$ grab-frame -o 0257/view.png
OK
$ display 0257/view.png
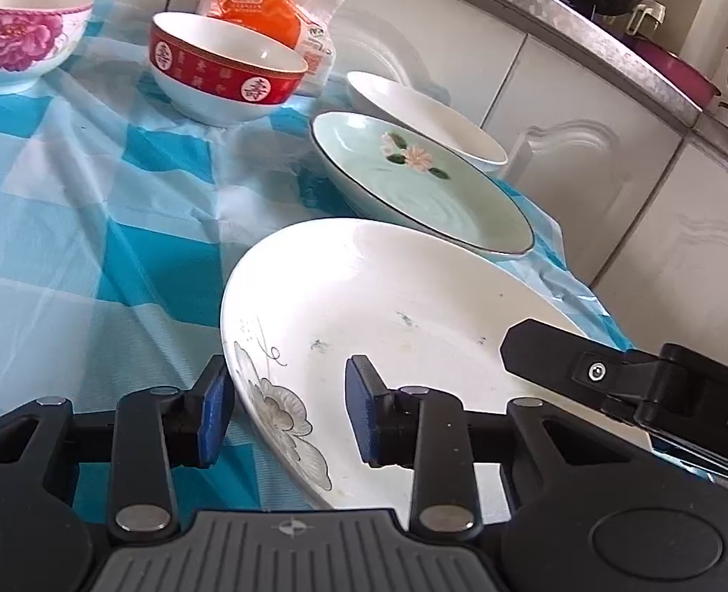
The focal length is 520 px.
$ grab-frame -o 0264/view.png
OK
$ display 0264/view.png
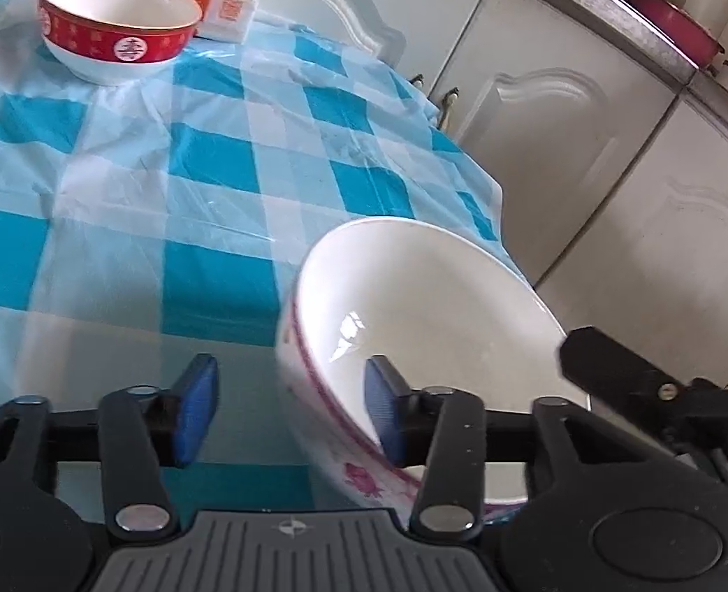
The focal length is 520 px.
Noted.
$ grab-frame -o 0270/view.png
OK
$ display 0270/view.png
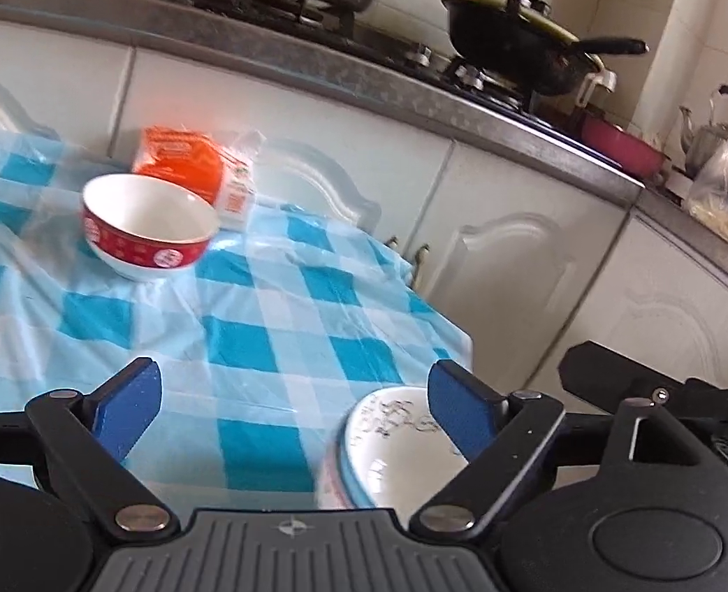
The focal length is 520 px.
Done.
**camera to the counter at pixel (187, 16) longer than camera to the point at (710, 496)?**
yes

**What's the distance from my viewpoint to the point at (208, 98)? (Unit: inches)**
approx. 20.9 inches

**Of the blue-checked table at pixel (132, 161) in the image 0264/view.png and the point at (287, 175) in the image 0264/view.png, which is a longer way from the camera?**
the point at (287, 175) in the image 0264/view.png

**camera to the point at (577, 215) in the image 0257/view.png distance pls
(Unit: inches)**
approx. 30.4 inches

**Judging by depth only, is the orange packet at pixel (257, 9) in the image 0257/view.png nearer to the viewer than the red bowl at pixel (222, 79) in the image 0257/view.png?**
no

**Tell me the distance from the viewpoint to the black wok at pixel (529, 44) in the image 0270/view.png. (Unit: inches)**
approx. 28.9 inches

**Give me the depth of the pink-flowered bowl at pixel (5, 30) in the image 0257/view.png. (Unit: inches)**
approx. 7.4 inches

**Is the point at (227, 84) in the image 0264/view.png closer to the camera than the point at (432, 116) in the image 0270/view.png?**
yes

